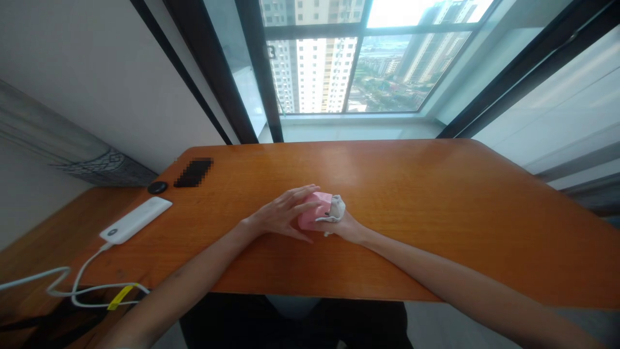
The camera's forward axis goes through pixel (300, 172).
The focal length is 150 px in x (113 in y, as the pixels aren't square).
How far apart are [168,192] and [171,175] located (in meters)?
0.10

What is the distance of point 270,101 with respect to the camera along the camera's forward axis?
1.984ft

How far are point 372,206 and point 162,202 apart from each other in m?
0.60

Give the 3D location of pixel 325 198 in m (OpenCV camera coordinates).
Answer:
(0.053, 0.072, 0.313)

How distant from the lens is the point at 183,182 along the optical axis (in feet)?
1.66

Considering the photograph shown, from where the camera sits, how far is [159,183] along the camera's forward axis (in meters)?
0.52

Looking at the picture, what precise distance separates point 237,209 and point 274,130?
52.0 centimetres

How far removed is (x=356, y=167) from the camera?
1.646 feet

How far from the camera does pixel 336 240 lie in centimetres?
31.9

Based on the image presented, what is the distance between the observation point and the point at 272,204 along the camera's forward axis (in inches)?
13.34

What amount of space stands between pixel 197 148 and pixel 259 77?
46.9cm

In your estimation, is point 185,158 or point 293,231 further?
point 185,158

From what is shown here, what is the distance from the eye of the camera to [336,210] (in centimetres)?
28.1

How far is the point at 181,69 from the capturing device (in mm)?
418

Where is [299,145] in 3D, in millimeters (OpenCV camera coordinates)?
(-4, -152, 646)

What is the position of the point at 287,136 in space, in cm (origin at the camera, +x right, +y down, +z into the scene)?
(-19.0, -69.5, 220.5)

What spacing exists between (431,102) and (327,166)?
2.24m

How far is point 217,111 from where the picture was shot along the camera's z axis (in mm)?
564

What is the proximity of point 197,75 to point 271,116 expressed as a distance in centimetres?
28.2
